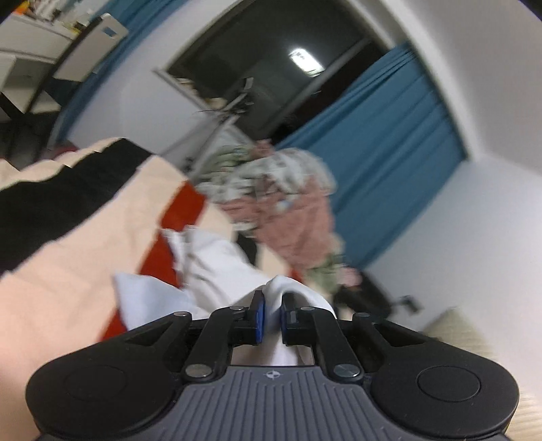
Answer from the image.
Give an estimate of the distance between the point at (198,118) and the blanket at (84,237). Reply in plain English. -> Straight-line distance, the point at (198,118) to the blanket at (84,237): 1.50 m.
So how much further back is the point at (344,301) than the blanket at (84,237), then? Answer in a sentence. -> The front-to-back separation from the blanket at (84,237) back to the point at (344,301) is 1.20 m.
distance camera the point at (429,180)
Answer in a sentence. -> In camera coordinates, the point at (429,180) has a depth of 2.03 m.
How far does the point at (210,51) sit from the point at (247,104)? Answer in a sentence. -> A string stretched from the point at (247,104) to the point at (210,51) would measure 0.68 m.
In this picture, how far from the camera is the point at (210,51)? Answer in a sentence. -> The distance from the camera to the point at (210,51) is 1.38 m.
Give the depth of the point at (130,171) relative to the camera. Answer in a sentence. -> By my estimate, the point at (130,171) is 0.47 m from the camera.
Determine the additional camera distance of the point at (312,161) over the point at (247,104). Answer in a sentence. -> The depth gap between the point at (247,104) and the farther point at (312,161) is 0.27 m.
